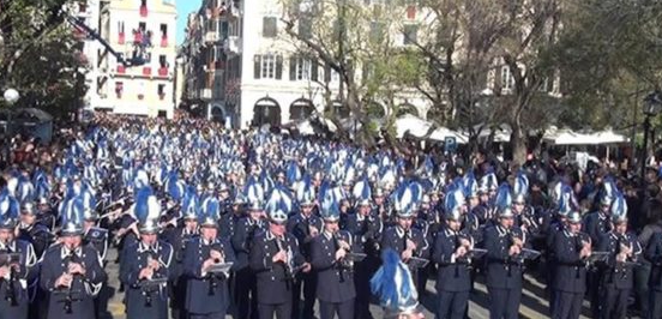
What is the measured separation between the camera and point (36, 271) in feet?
30.7

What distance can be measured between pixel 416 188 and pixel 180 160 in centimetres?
1190

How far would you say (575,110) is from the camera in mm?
32898

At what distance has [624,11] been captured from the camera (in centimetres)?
2024

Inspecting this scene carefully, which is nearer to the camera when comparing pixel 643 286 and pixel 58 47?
pixel 643 286

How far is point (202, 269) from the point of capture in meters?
9.24

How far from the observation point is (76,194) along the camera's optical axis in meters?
10.0

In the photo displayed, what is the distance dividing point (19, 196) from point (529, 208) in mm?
9008

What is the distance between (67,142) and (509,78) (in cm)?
1995

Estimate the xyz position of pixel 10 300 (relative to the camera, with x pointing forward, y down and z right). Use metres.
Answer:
(8.53, 1.35, -3.07)

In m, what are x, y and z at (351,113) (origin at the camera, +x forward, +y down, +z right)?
(36.67, -1.89, 0.86)

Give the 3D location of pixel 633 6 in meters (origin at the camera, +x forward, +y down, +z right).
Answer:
(19.99, -3.40, 6.73)

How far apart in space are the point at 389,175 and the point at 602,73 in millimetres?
8869

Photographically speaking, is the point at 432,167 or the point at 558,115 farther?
the point at 558,115

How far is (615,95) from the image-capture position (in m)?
29.0

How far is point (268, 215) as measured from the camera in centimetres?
1051

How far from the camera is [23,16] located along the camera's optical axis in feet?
65.2

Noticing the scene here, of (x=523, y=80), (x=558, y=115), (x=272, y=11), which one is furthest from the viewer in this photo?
(x=272, y=11)

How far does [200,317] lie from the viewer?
940 centimetres

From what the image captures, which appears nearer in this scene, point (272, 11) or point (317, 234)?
point (317, 234)

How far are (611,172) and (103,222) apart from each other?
13.8 m

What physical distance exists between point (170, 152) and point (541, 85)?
13.9m

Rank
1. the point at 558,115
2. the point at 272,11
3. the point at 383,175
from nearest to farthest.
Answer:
1. the point at 383,175
2. the point at 558,115
3. the point at 272,11
